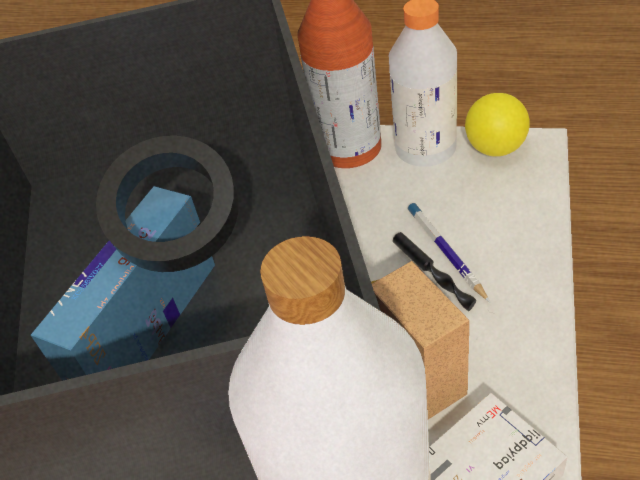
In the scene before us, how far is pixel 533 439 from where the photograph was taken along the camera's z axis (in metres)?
0.527

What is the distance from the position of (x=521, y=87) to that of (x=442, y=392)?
5.176 ft

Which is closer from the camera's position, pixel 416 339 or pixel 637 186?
pixel 416 339

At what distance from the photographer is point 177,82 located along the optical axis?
2.500ft

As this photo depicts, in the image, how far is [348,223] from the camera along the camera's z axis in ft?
1.614

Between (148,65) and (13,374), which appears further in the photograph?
(148,65)

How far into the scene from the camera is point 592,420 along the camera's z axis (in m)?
1.354

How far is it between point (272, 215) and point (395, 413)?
17.45 inches

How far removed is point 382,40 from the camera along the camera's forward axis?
221.6 cm

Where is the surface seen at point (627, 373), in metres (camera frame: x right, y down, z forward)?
(0.561, 0.243, 1.407)

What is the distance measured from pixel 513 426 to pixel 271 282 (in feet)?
1.039

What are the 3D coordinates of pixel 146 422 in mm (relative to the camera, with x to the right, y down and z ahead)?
(-106, 112, 472)

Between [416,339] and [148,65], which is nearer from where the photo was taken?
[416,339]

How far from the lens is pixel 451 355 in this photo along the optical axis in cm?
53.6

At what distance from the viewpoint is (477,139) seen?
734 mm

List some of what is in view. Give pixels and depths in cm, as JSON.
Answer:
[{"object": "box", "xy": [123, 297], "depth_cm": 59.1}, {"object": "bottle", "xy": [327, 379], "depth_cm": 29.9}]

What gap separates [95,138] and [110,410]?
0.407m

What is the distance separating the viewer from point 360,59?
691 mm
